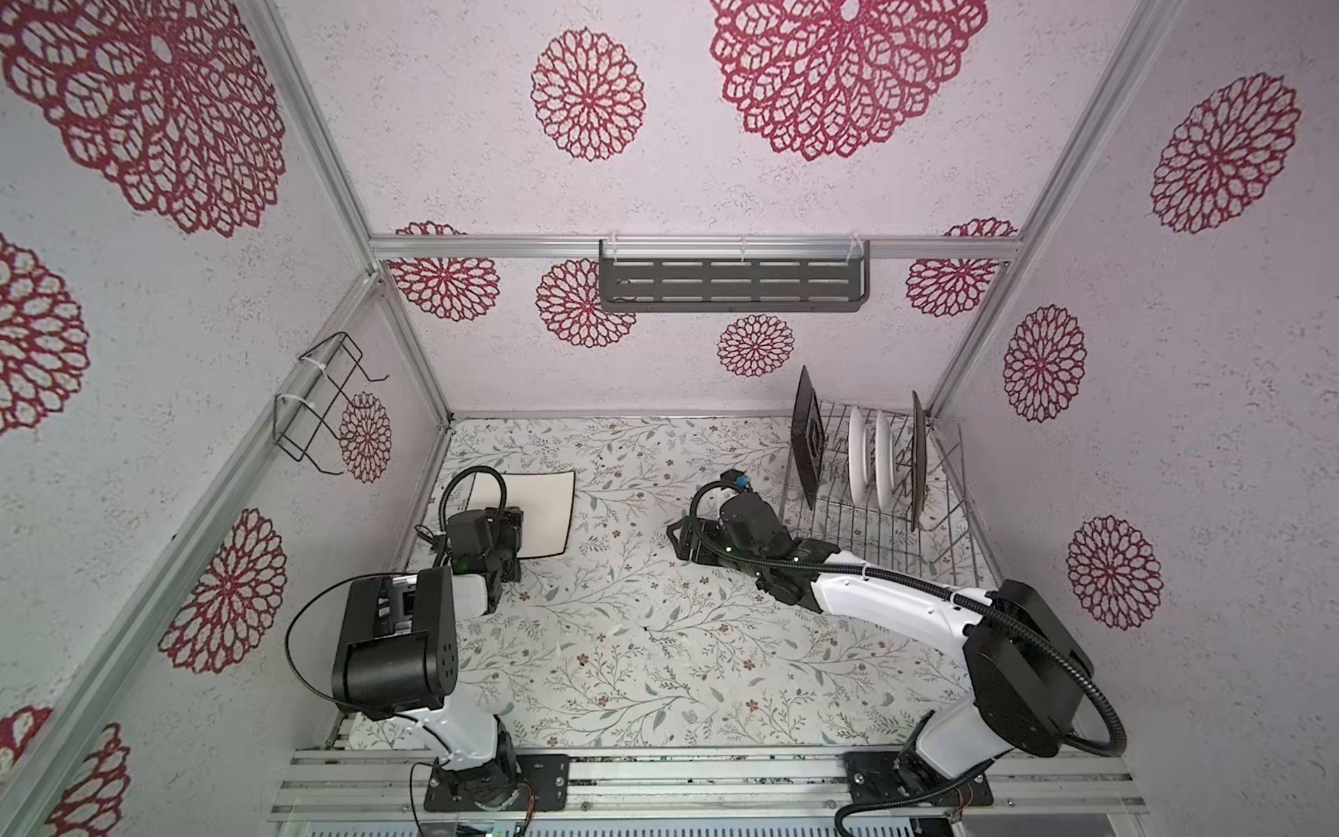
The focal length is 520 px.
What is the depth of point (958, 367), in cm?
115.1
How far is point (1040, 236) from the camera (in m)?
0.913
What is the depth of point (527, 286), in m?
1.023
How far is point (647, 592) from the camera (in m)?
0.956
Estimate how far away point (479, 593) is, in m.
0.693
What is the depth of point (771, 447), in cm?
117.9
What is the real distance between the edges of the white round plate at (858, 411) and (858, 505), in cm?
17.9
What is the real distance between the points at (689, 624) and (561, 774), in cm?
30.3
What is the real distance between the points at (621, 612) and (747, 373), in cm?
61.3
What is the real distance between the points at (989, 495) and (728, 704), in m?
0.718
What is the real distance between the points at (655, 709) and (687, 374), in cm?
71.3
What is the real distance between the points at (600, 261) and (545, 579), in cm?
58.4
